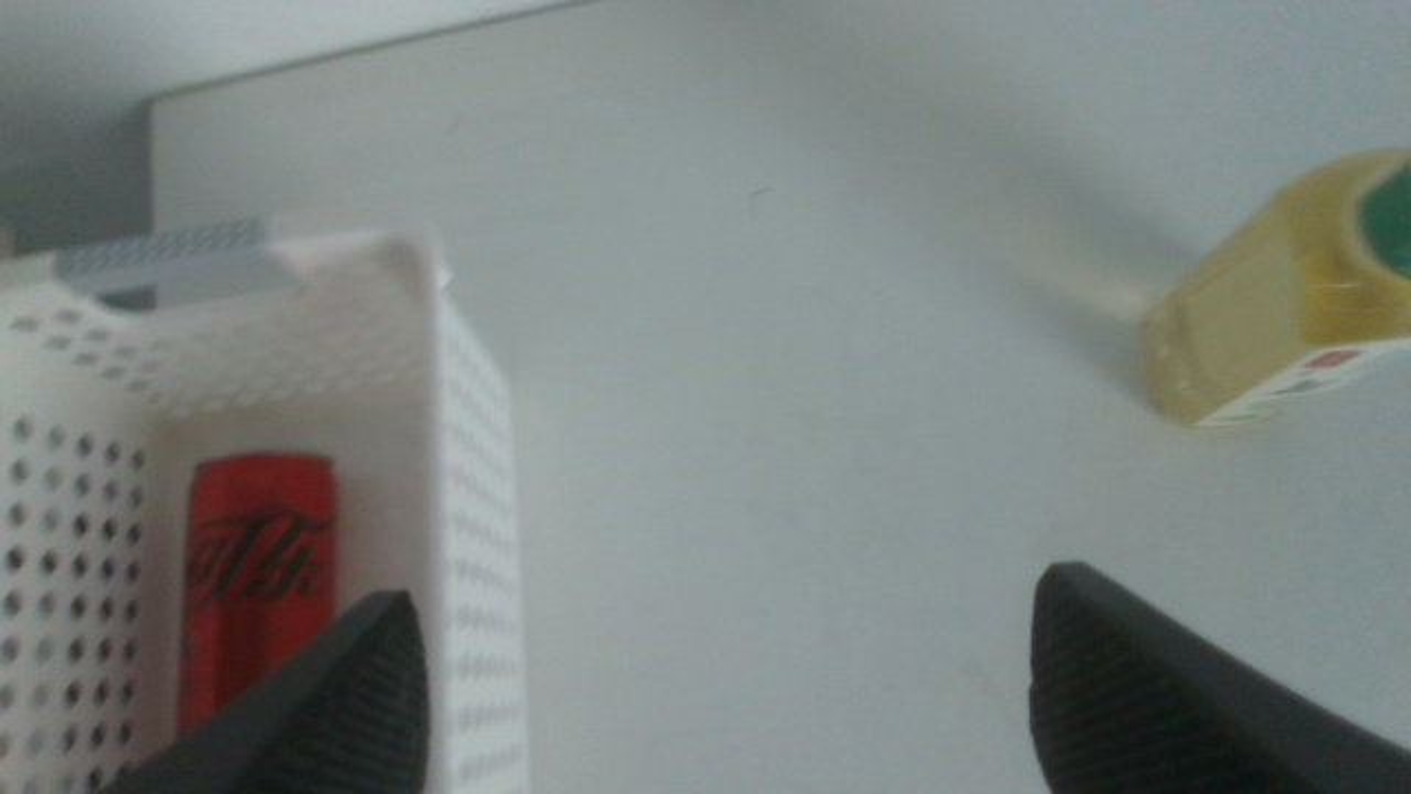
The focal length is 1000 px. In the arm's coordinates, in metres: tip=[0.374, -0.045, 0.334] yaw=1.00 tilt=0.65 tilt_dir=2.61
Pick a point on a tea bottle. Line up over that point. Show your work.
Tea bottle: pixel (1293, 320)
Where the gripper would land: (753, 681)
Error right in the picture ≈ 0.174 m
Error up in the picture ≈ 0.102 m
Picture right, in the arm's axes = (cos(yaw), sin(yaw)) = (cos(1.00), sin(1.00)) = (0.540, 0.841)
Picture up, in the arm's axes = (-sin(yaw), cos(yaw)) = (-0.841, 0.540)
Move = error right * picture right + error up * picture up = 0.174 * (0.540, 0.841) + 0.102 * (-0.841, 0.540) = (0.008, 0.201) m
Goal = tip + move = (0.374, -0.045) + (0.008, 0.201) = (0.382, 0.156) m
Length of the move = sqrt(0.008^2 + 0.201^2) = 0.201 m
Already lined up (within 0.02 m)? 0.201 >= 0.02, so no
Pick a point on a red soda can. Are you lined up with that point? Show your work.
Red soda can: pixel (252, 585)
Where the gripper would land: (753, 681)
Error right in the picture ≈ -0.179 m
Error up in the picture ≈ 0.038 m
Picture right, in the arm's axes = (cos(yaw), sin(yaw)) = (cos(1.00), sin(1.00)) = (0.540, 0.841)
Picture up, in the arm's axes = (-sin(yaw), cos(yaw)) = (-0.841, 0.540)
Move = error right * picture right + error up * picture up = -0.179 * (0.540, 0.841) + 0.038 * (-0.841, 0.540) = (-0.129, -0.130) m
Goal = tip + move = (0.374, -0.045) + (-0.129, -0.130) = (0.245, -0.175) m
Length of the move = sqrt((-0.129)^2 + (-0.130)^2) = 0.183 m
Lined up (within 0.02 m)? 0.183 >= 0.02, so no
